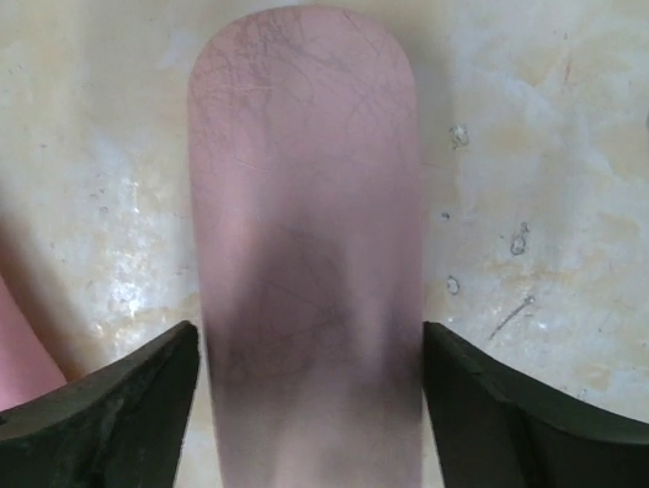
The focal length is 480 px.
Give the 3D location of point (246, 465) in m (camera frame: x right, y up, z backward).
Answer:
(-0.022, -0.061, -0.131)

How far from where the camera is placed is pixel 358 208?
12.0 centimetres

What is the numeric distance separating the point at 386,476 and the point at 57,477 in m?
0.090

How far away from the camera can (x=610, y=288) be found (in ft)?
0.505

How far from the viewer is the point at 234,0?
0.492 ft

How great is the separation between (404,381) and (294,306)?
0.037 meters

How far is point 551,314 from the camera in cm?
15.6

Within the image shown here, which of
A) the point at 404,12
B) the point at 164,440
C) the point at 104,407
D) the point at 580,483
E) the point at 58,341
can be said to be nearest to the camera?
the point at 580,483

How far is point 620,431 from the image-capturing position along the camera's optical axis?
6.5 cm

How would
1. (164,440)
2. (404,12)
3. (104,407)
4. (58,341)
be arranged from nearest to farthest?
(104,407)
(164,440)
(404,12)
(58,341)

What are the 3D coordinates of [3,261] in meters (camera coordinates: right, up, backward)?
(-0.112, -0.006, -0.166)

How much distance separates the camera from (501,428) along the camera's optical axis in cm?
8.5

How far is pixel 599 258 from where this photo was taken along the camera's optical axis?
153 mm

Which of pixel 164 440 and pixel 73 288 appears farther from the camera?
pixel 73 288

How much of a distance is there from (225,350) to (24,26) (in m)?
0.123

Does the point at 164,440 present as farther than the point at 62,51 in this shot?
No

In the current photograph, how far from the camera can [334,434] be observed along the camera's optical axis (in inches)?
4.94

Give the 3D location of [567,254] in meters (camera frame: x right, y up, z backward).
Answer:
(0.078, -0.003, -0.153)

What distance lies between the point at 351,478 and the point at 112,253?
10.6 centimetres

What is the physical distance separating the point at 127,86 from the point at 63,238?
55mm

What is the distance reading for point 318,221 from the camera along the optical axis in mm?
120

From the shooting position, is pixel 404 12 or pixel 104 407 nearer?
pixel 104 407

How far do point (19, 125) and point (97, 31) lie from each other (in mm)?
41
